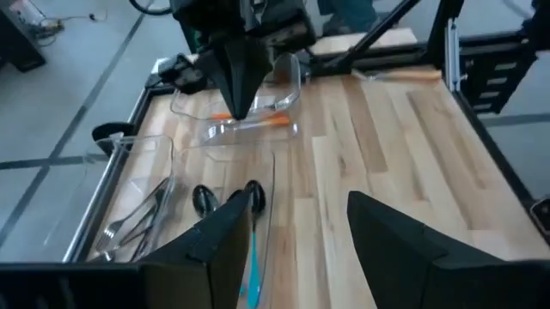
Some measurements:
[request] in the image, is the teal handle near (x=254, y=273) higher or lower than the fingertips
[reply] lower
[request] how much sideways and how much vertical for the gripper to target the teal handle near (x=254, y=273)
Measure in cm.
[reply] 4.5 cm left / 25.8 cm down
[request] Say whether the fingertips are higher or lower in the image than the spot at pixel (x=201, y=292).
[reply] higher
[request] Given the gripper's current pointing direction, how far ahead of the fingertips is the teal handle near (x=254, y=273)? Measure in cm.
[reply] ~24.2 cm
